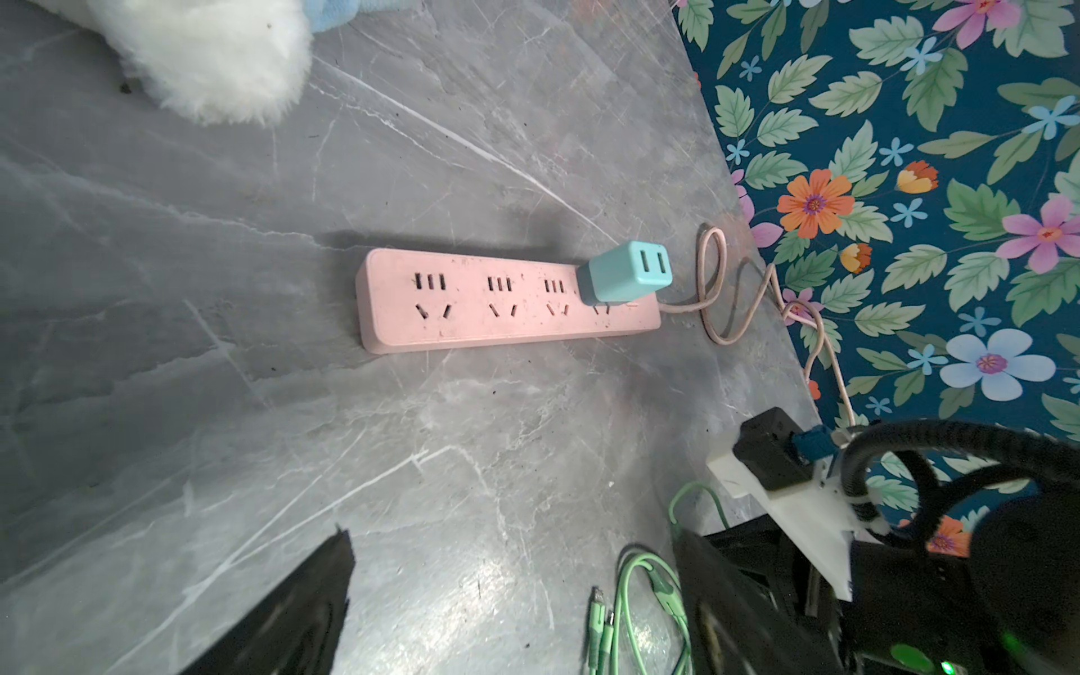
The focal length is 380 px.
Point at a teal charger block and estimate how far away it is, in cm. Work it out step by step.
Position in the image: (631, 270)
Endpoints: (591, 287), (667, 256)
Apparent size = √((667 - 591)² + (287 - 256)²) = 82 px
Actual size ≈ 5.1 cm
Depth = focal length · actual size / apparent size = 380 · 5.1 / 82 = 23.6 cm
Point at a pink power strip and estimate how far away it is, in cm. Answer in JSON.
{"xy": [436, 301], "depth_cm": 18.7}
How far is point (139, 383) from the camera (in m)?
0.138
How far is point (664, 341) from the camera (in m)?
0.357
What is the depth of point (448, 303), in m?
0.192
